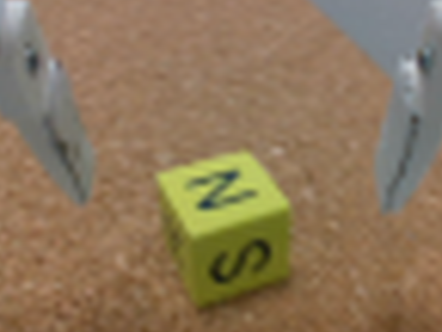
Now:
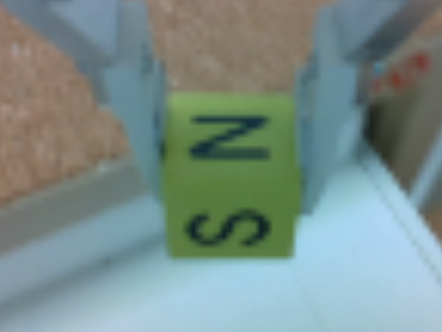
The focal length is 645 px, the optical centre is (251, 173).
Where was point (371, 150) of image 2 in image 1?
out of view
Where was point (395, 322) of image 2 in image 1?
out of view
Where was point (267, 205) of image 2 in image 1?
moved
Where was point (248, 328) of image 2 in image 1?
out of view
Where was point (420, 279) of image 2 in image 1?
out of view
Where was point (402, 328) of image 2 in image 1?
out of view
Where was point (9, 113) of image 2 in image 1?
out of view
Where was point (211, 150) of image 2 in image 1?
moved
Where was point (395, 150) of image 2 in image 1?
out of view
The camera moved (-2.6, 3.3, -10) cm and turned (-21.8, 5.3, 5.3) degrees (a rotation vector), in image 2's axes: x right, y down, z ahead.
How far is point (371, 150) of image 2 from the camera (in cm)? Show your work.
Match in image 1: out of view, so can't triangulate
Depth: about 41.6 cm
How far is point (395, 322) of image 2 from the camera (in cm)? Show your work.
Match in image 1: out of view, so can't triangulate
Depth: about 36.3 cm
